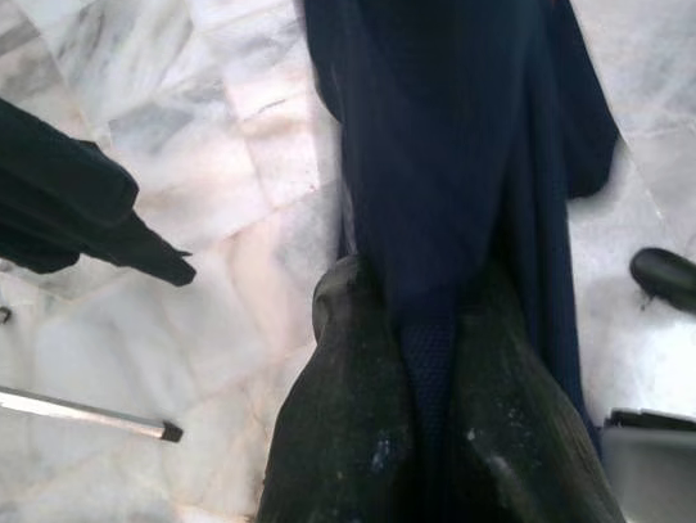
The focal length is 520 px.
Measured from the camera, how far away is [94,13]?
1.12 metres

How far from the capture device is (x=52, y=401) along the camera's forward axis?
76.3cm

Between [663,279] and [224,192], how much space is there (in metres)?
0.72

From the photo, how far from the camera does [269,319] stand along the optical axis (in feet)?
2.85

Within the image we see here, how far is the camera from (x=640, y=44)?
2.699 ft

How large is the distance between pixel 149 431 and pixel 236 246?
1.094 feet

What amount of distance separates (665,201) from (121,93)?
101.0cm

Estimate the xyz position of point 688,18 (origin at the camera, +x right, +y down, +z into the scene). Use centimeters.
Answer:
(55.3, -39.4, 81.5)

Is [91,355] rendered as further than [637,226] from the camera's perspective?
Yes

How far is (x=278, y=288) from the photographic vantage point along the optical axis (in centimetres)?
87.8

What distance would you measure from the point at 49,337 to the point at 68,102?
1.591ft

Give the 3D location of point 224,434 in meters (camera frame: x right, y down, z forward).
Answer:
(-0.202, 0.283, 0.845)

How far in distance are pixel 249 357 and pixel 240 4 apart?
691 mm

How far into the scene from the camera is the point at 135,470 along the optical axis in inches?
34.27

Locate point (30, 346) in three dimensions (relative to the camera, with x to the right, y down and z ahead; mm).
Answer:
(-596, 159, 983)

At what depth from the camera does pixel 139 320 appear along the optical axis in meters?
0.93

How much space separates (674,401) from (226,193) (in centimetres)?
77.6

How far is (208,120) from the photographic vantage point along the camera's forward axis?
0.99 m

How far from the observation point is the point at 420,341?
0.07 metres

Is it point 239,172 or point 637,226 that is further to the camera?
point 239,172
